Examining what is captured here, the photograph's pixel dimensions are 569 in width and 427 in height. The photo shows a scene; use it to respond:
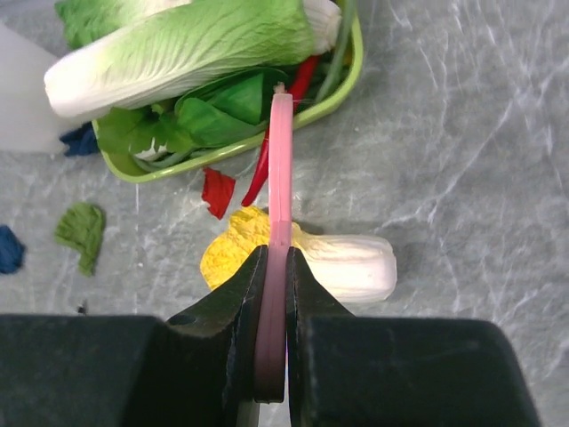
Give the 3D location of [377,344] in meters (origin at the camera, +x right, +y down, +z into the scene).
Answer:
(0.008, 0.012, 0.031)

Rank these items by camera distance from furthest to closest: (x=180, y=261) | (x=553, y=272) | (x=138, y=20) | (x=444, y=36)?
1. (x=180, y=261)
2. (x=444, y=36)
3. (x=553, y=272)
4. (x=138, y=20)

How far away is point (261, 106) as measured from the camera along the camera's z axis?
340mm

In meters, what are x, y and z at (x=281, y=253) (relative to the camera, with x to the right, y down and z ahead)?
(-0.004, 0.016, 0.130)

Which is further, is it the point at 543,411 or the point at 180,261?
the point at 180,261

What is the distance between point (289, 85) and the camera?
37.9 centimetres

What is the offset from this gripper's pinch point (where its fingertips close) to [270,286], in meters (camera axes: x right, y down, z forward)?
(-0.001, 0.005, -0.038)

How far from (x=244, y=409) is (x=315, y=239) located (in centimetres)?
31.2

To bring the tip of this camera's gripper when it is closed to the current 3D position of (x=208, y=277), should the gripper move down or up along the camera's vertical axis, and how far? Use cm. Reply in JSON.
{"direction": "down", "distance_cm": 5.2}

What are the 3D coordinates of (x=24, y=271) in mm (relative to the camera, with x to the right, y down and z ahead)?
(-460, 104, 596)

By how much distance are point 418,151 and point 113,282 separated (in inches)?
18.86

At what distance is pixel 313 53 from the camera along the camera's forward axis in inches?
14.76

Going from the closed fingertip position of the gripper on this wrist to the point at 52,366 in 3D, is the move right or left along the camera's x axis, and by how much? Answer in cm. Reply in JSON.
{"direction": "left", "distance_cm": 1.6}

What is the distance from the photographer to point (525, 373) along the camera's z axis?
0.369m

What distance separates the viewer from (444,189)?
404 millimetres

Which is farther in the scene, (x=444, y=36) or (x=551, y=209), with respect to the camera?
(x=444, y=36)

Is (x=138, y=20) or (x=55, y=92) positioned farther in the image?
(x=55, y=92)

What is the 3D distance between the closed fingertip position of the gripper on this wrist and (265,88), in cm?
23.6

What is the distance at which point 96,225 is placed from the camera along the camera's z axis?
547 millimetres

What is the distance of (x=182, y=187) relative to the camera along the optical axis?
50.9 cm

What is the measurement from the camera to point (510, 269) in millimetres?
379

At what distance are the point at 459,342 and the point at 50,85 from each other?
0.465m

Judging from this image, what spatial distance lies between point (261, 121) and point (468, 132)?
238 mm

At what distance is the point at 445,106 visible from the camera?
407mm

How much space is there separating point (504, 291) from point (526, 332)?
0.155 feet

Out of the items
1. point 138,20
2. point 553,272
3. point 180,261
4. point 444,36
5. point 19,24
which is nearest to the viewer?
point 138,20

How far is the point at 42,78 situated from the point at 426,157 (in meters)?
0.544
